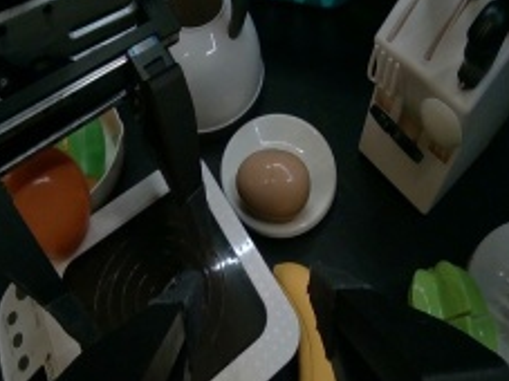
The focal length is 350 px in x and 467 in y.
Question: Measure the width of the small dish from the image.
A) 5.4 inches
B) 3.4 inches
Answer: B)

Question: Quick one: depth of the small dish?
A) 10.8 inches
B) 46.6 inches
C) 22.4 inches
Answer: A)

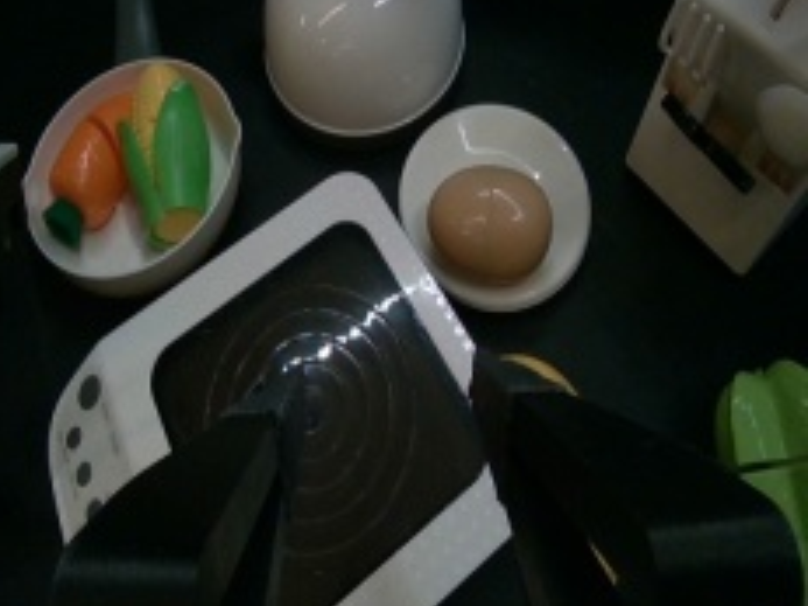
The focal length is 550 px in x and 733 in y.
Question: Measure the width of the brown egg from the image.
A) 1.3 inches
B) 2.0 inches
Answer: B)

Question: Quick one: depth of the brown egg?
A) 14.7 inches
B) 3.6 inches
C) 9.2 inches
D) 5.7 inches
Answer: C)

